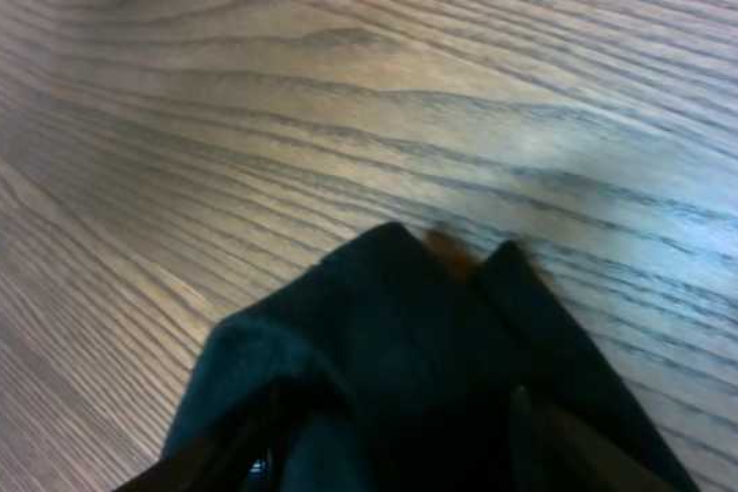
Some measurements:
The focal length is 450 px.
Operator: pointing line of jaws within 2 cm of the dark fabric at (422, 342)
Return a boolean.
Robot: True
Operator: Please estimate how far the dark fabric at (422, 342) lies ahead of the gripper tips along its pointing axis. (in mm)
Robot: Around 16 mm
